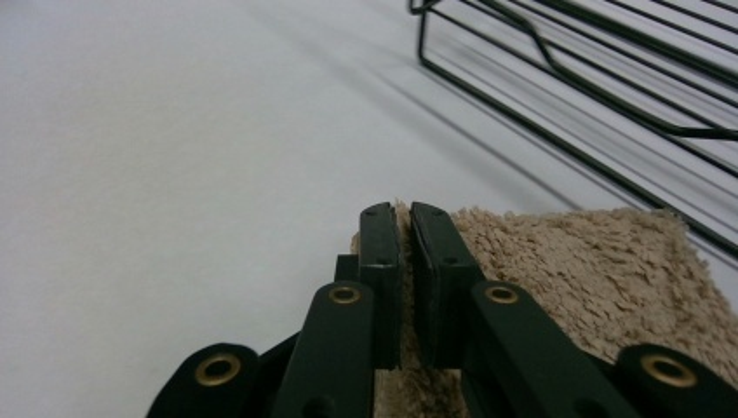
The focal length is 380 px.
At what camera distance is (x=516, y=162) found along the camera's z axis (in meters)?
0.178

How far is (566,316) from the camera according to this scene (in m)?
0.106

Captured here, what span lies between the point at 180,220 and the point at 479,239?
12.2 centimetres

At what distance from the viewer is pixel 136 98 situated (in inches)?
7.88

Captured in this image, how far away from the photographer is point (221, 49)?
223 mm

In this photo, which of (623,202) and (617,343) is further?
(623,202)

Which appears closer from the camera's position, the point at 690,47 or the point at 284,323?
the point at 284,323

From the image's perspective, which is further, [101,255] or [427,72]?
[427,72]

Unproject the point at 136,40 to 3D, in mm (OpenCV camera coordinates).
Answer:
(-140, -102, 227)

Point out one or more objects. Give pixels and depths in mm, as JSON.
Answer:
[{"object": "tan cloth", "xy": [576, 269], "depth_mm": 118}]

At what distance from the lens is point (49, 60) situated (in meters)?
0.217

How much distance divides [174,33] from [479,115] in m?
0.189

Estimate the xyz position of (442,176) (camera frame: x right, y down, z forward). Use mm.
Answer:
(34, -15, 173)

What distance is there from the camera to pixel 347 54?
0.724 ft

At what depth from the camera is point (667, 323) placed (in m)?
0.103

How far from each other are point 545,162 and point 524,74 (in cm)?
6.5

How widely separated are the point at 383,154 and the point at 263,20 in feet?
0.438

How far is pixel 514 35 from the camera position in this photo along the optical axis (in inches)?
9.12
